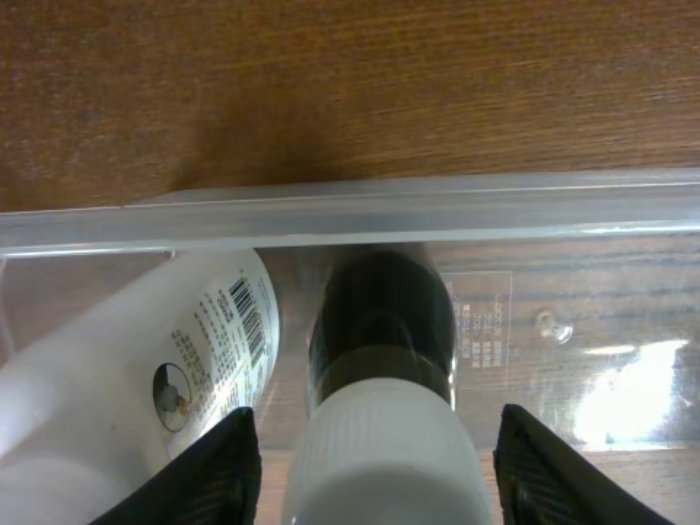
Say someone nudges the white bottle seen at x=113, y=393 straight away from the middle of the picture. Would it slide right or left? -> left
The container seen at x=648, y=283 sits toward which compass direction, east or west, if this photo was taken with the camera level and looking north? -> east
